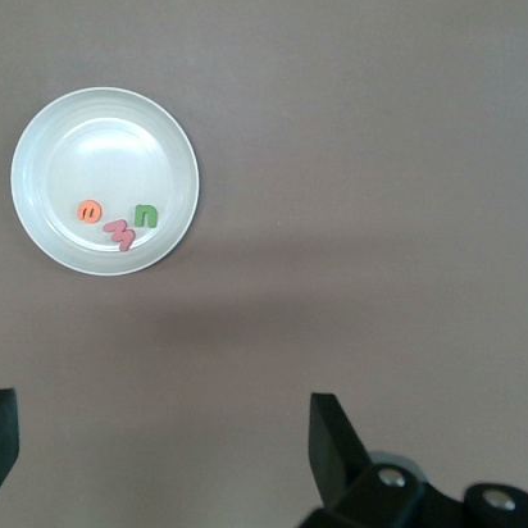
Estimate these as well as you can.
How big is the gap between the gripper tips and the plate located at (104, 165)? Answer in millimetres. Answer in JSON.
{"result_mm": 404}
